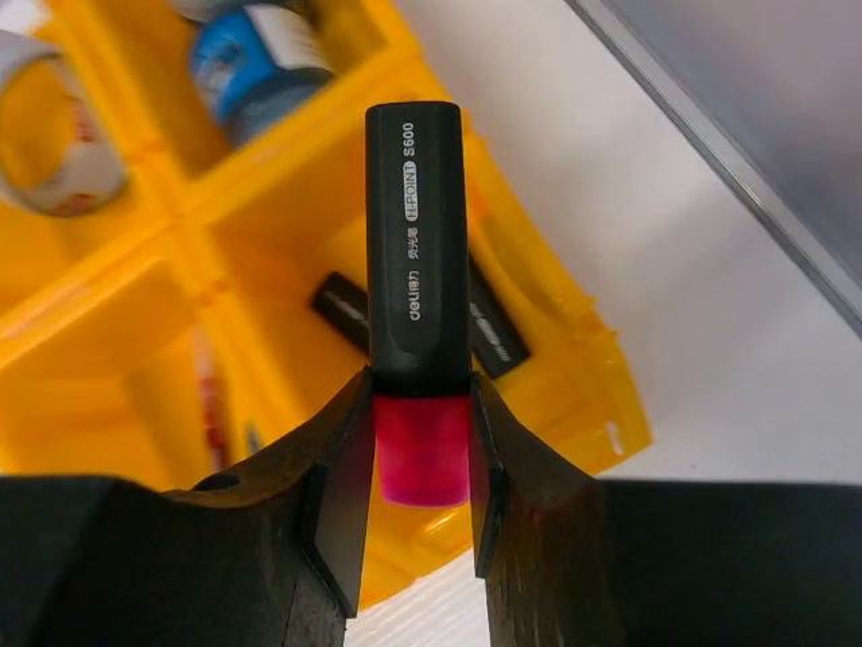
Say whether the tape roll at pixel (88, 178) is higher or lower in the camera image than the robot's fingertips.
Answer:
higher
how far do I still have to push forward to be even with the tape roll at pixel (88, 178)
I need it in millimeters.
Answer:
160 millimeters
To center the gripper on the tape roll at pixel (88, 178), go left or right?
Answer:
left
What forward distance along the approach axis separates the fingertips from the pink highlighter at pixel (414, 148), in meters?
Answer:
0.034 meters
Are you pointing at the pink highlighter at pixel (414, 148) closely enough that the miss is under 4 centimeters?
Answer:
no
